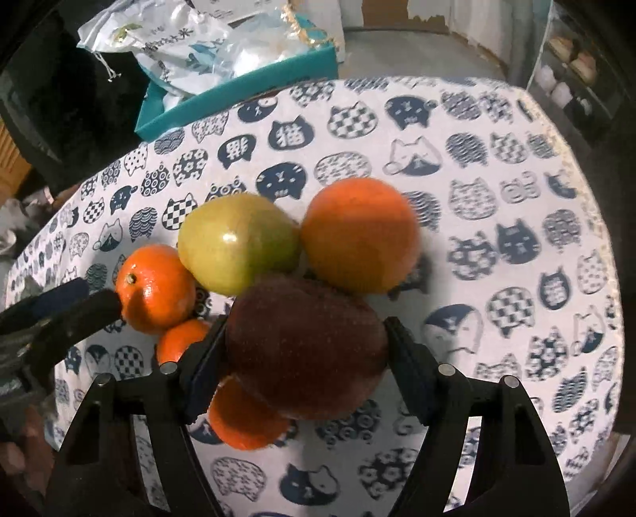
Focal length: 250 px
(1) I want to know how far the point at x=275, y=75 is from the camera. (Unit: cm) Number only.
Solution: 28.9
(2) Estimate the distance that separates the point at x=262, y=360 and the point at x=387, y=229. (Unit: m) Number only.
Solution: 0.079
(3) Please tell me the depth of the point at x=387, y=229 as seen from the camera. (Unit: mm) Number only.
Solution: 110
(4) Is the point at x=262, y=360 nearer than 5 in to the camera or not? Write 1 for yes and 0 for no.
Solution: 1
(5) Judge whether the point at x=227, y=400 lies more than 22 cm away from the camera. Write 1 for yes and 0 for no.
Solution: 0
